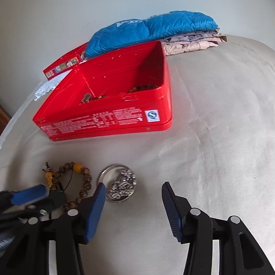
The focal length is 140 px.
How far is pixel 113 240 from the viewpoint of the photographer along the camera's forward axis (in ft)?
0.394

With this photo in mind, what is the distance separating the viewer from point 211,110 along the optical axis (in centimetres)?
19.0

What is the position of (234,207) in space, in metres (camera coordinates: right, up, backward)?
(0.100, -0.069, -0.105)

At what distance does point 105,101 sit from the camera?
0.537ft

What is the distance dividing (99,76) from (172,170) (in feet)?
1.127

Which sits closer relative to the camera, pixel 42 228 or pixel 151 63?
pixel 42 228

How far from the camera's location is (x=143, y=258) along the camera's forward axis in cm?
10.1

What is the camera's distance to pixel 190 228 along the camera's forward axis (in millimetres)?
60

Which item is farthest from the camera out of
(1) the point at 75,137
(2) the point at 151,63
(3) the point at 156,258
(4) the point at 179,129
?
(2) the point at 151,63

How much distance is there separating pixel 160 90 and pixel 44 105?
9.52 inches

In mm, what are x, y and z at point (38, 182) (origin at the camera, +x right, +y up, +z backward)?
(-183, -79, -202)

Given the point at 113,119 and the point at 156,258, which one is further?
the point at 113,119

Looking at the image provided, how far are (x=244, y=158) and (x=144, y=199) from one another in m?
0.129

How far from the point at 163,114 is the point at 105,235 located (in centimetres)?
15.8

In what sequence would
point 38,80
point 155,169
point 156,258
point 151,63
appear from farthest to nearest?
point 38,80 > point 151,63 > point 155,169 > point 156,258

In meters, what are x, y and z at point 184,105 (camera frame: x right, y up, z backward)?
(0.074, 0.052, -0.212)

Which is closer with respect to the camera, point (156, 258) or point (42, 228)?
point (42, 228)

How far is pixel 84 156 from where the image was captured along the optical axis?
205mm

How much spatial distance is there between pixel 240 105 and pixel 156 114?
14.6 cm

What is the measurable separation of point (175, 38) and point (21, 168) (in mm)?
550

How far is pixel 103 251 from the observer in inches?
4.45

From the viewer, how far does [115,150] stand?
0.195m

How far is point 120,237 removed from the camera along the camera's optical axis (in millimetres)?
120
